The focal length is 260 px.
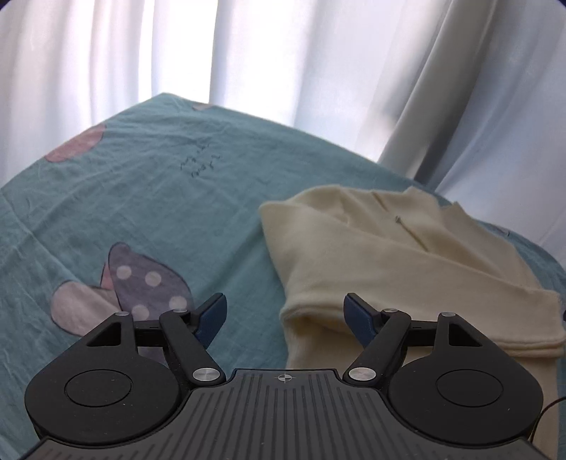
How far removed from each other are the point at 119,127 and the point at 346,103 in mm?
409

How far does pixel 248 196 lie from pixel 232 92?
295 millimetres

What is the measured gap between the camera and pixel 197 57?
0.427m

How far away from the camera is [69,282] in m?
0.181

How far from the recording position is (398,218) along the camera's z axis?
1.008 ft

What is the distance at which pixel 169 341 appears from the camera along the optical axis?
7.5 centimetres

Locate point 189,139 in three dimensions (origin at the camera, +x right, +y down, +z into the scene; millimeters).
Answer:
(-146, -145, 373)

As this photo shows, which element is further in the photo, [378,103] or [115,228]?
[378,103]

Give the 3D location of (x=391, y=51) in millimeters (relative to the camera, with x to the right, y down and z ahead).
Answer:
(167, -282, 315)

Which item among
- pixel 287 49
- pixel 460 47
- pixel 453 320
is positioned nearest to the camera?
pixel 453 320

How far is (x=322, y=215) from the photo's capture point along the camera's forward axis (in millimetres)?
254

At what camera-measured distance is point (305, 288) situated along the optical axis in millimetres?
189

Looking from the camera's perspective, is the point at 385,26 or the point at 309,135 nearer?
the point at 385,26

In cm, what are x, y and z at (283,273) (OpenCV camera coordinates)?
(0.0, 3.4, 21.9)

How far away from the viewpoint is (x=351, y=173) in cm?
37.4

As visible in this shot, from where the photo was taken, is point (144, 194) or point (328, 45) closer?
point (144, 194)

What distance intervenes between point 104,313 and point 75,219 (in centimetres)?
13.5

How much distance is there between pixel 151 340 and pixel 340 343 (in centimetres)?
14.4

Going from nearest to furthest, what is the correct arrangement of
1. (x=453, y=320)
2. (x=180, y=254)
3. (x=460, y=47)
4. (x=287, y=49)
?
(x=453, y=320)
(x=180, y=254)
(x=460, y=47)
(x=287, y=49)

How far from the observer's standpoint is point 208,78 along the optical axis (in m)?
0.455

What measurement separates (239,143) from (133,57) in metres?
0.363

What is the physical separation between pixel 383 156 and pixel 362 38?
0.711 ft

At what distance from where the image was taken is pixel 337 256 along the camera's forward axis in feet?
0.748
